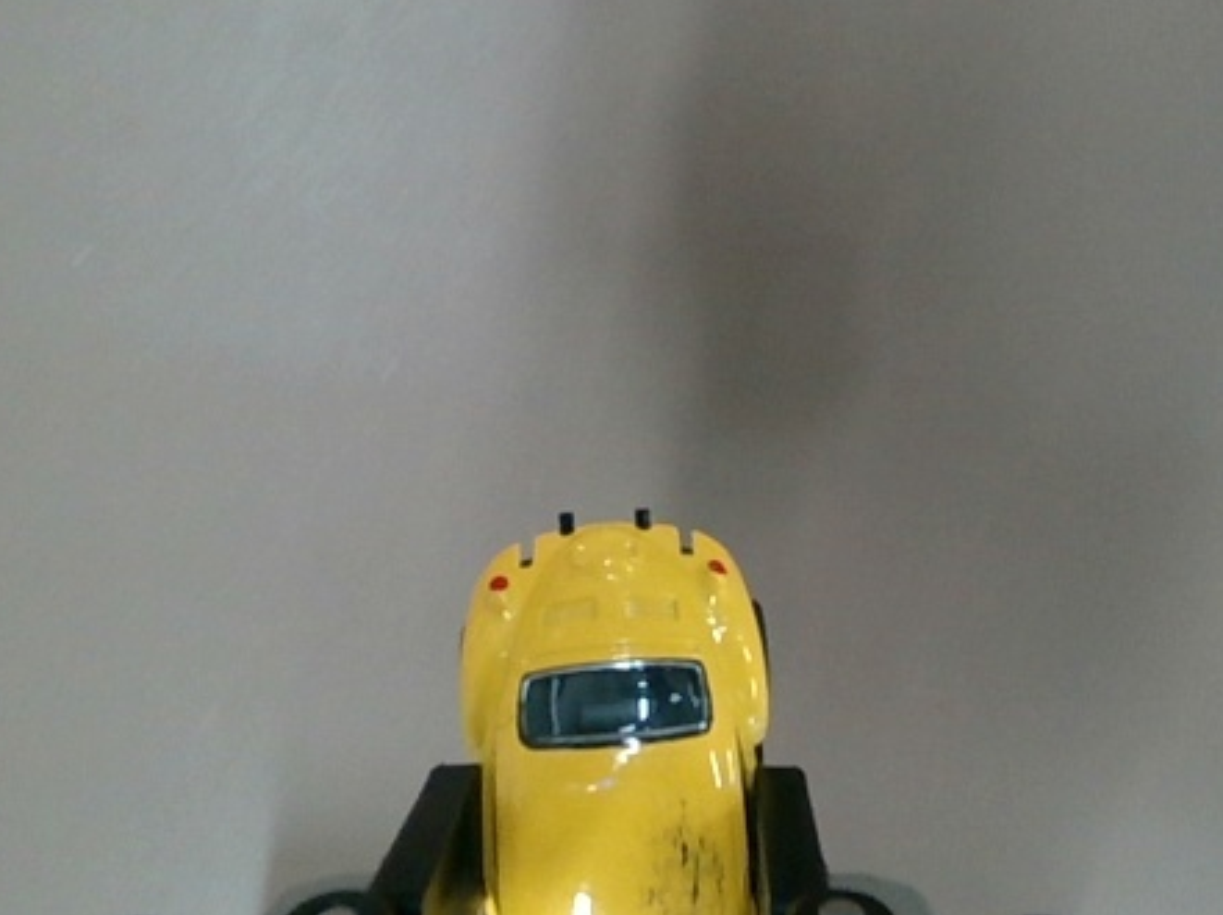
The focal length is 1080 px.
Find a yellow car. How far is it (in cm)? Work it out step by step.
Position in the image: (614, 652)
Edges: (486, 791), (750, 791)
Size in the image = 750 − 486 = 264 px
True size ≈ 3.6 cm
Depth = focal length × true size ÷ size in the image = 1080 × 3.6 ÷ 264 = 14.7 cm
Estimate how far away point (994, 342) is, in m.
0.360
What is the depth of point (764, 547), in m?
0.375
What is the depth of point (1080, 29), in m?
0.328
